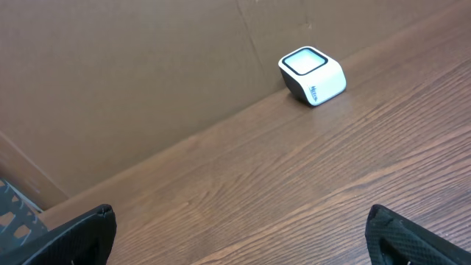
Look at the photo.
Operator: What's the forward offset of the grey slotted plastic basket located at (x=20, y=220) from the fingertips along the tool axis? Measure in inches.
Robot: 5.4
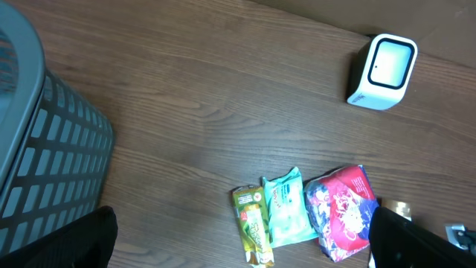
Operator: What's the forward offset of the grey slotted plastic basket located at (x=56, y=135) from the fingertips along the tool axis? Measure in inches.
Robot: 6.0
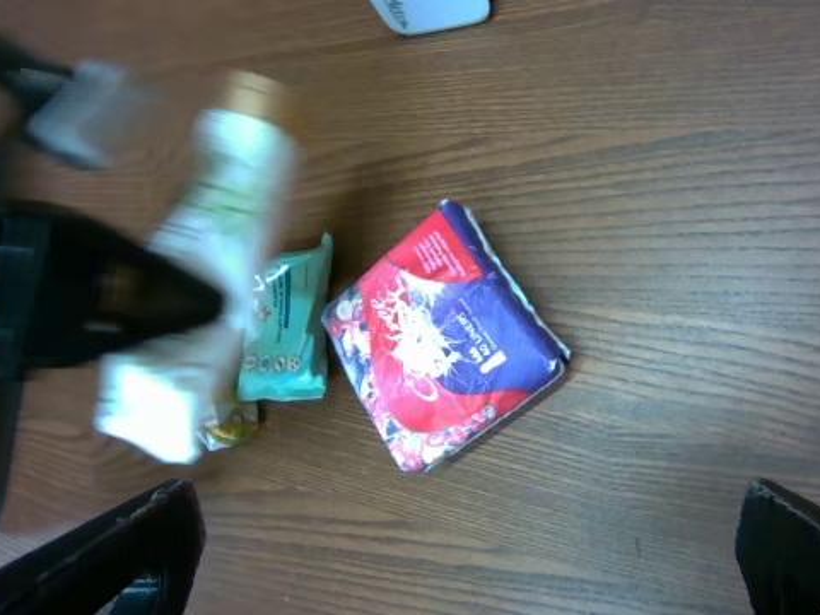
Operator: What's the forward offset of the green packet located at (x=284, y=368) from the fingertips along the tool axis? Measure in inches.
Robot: 11.5
